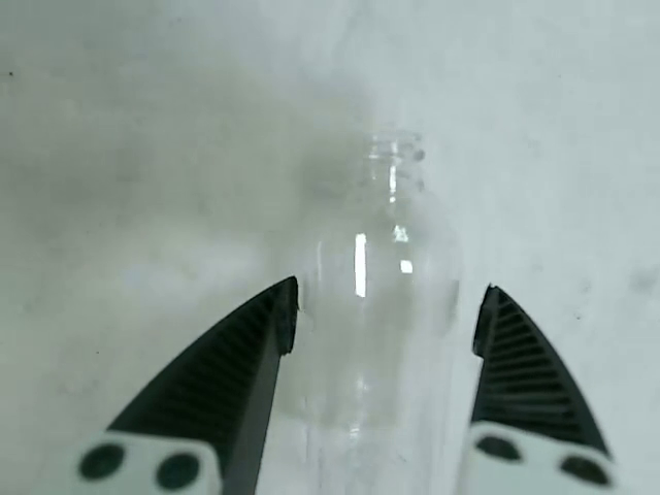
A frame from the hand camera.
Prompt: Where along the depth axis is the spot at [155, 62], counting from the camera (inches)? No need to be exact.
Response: 5 in

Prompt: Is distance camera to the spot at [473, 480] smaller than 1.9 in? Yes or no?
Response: no

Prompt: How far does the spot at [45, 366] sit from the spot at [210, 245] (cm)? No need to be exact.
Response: 7 cm

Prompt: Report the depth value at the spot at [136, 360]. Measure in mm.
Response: 158 mm

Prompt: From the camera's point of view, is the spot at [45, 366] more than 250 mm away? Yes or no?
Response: no

